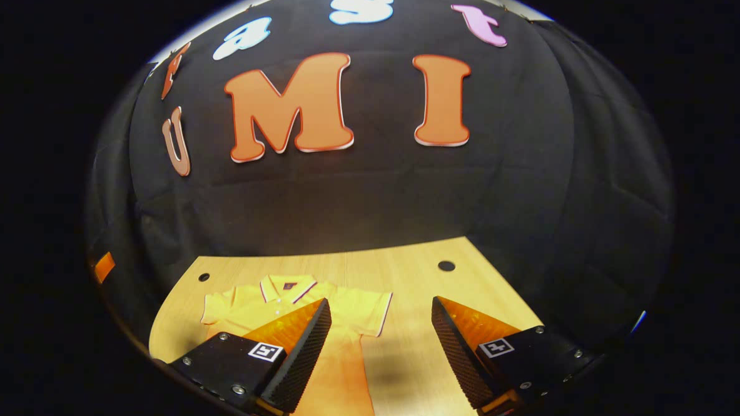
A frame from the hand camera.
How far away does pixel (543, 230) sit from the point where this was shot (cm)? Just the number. 52.3
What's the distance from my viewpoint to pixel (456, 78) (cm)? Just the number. 40.1
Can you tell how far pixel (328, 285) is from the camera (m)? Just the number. 0.479
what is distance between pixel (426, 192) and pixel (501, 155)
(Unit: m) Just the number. 0.285
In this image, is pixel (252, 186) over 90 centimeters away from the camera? No
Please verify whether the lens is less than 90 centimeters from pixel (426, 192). Yes
